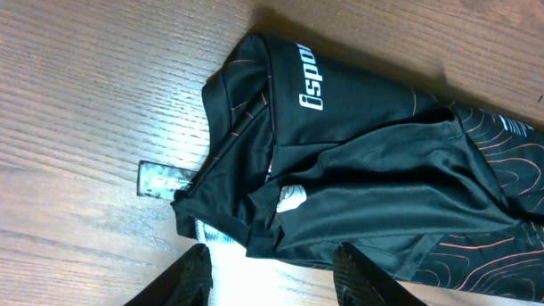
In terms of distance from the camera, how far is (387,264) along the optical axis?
0.841ft

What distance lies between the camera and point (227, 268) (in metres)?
0.263

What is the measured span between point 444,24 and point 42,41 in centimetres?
24.8

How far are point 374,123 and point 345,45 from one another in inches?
2.10

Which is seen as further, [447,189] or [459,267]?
[459,267]

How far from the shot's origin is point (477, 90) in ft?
0.669

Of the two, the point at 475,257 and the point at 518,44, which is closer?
the point at 518,44

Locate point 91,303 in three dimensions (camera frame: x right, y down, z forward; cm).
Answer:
(-17.2, 14.3, 27.0)

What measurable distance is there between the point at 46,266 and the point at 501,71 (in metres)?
0.389

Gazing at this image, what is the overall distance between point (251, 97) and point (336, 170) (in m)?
0.076

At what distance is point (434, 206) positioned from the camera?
211 mm

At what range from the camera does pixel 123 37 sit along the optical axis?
0.174 meters

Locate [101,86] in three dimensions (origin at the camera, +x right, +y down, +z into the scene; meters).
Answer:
(-0.109, -0.043, 0.185)

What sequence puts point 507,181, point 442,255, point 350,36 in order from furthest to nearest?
1. point 442,255
2. point 507,181
3. point 350,36

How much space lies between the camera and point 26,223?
8.93 inches

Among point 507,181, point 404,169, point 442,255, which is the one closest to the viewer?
point 404,169

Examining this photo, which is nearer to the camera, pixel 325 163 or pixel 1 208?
pixel 325 163

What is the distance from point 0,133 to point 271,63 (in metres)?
0.189

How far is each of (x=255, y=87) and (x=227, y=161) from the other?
0.053 metres

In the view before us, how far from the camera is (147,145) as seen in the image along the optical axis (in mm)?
205

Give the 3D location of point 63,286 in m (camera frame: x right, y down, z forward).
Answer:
(-0.189, 0.121, 0.259)

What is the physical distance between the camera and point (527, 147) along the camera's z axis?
0.208m

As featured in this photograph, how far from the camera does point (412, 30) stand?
0.183 metres
